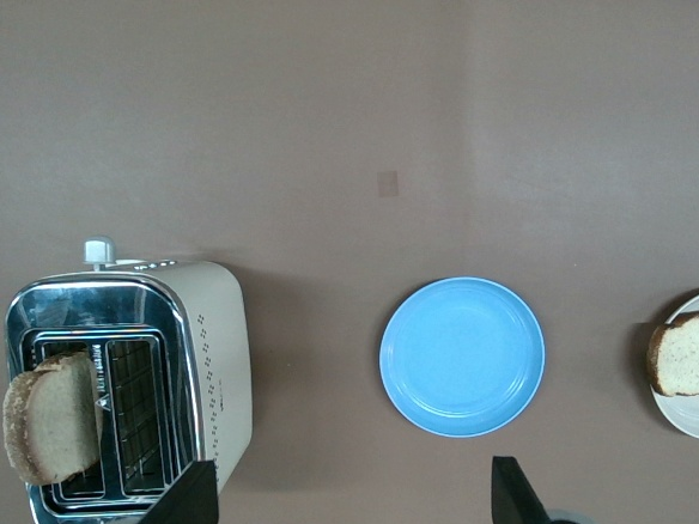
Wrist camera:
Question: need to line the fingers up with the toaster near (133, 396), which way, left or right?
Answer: left

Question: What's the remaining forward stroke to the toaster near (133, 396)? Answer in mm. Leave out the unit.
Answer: 247

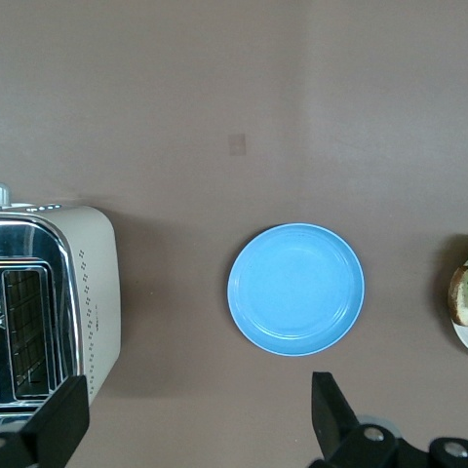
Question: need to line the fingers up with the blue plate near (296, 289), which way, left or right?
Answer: right

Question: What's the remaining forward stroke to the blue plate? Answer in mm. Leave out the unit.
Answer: 394

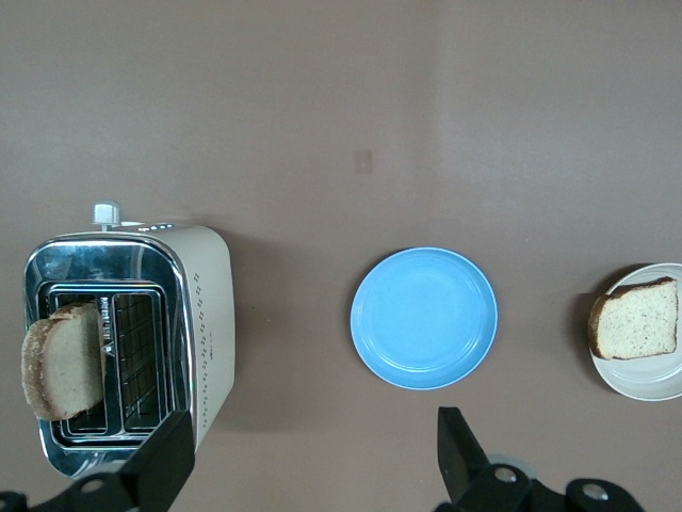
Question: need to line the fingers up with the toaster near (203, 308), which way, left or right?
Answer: left

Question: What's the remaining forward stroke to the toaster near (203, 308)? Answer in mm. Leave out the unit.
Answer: 258

